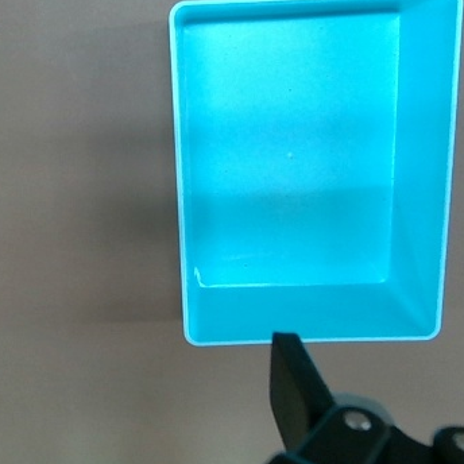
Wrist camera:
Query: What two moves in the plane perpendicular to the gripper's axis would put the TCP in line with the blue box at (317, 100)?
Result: right by 7.2 in, then up by 2.9 in
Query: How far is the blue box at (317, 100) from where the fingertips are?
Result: 17.3 in
